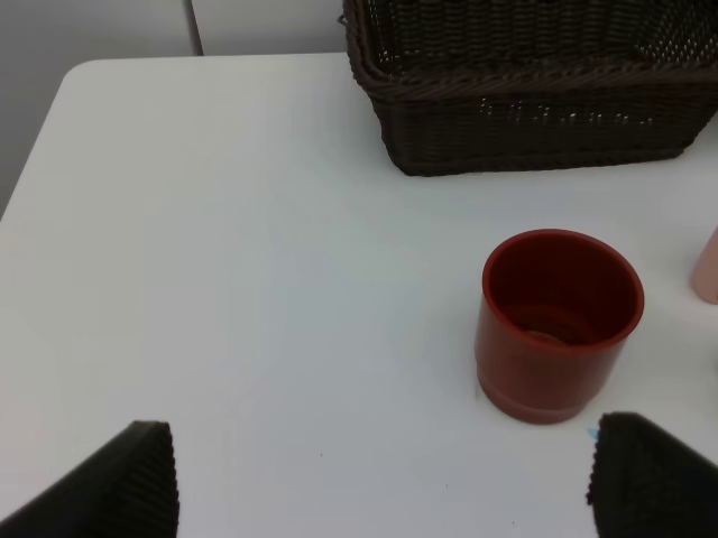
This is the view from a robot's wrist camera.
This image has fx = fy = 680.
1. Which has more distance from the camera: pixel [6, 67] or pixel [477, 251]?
pixel [6, 67]
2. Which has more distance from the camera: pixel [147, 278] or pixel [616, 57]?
pixel [616, 57]
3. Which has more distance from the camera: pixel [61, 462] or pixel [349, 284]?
pixel [349, 284]
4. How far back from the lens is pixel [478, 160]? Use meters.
0.53 meters
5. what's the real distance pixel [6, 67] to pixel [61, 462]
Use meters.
0.47 meters
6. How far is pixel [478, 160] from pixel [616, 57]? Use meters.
0.21 meters
